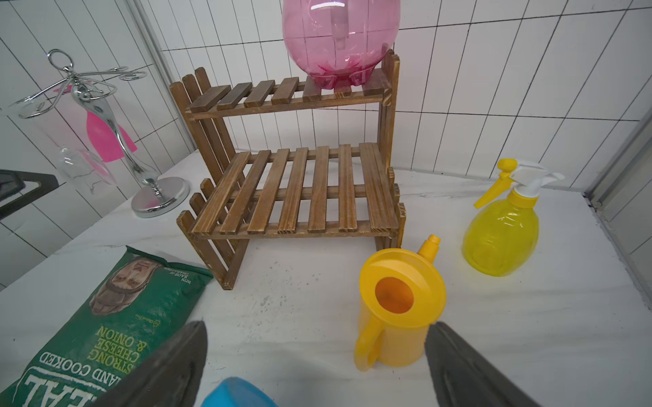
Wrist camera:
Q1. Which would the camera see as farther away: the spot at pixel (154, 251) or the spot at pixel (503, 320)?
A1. The spot at pixel (154, 251).

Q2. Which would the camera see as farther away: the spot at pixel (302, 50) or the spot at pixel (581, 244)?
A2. The spot at pixel (581, 244).

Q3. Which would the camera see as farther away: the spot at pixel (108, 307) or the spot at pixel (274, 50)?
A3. The spot at pixel (274, 50).

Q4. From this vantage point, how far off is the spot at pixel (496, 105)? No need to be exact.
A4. 49cm.

